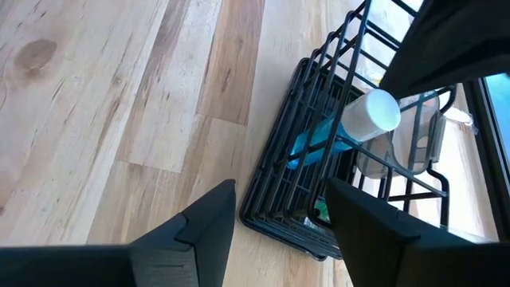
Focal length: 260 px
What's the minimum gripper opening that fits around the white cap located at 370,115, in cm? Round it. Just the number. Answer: 3
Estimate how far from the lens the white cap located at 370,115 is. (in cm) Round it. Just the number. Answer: 12
